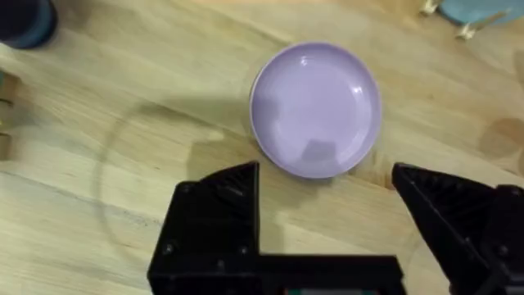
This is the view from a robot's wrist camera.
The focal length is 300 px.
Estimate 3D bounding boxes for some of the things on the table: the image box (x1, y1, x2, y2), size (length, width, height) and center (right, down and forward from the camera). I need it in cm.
- purple plate: [250, 43, 382, 179], [17.3, 16.8, 2.1], [7.1, -4.8, 40.0] cm

